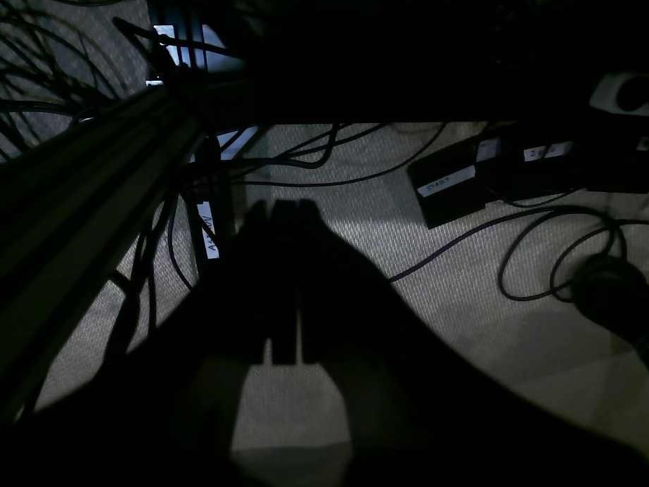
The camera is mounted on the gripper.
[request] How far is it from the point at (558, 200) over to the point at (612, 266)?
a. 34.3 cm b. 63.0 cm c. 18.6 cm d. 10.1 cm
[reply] c
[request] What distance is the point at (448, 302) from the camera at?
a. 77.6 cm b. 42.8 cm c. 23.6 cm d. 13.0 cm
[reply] a
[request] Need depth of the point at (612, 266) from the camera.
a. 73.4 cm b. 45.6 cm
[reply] a
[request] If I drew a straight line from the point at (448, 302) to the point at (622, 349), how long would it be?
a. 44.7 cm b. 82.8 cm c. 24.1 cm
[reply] a
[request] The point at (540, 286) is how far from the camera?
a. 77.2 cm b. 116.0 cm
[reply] a
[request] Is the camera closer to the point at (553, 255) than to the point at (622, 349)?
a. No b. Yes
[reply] b
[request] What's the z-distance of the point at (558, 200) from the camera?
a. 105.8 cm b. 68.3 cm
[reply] b
